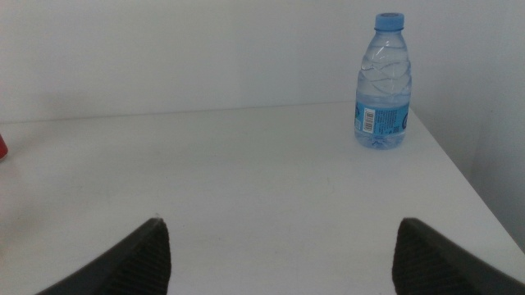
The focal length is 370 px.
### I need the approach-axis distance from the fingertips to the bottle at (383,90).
33.7 centimetres along the approach axis.

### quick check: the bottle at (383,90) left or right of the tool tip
Right for the bottle at (383,90).

